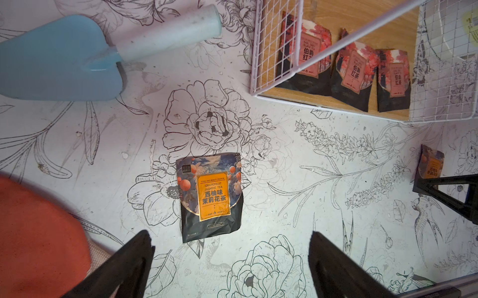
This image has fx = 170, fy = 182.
In gripper coordinates, the offset from the fingertips to the pale blue plastic scoop located at (59, 59) is 15.5 centimeters left, 8.6 centimeters up and 10.6 centimeters forward.
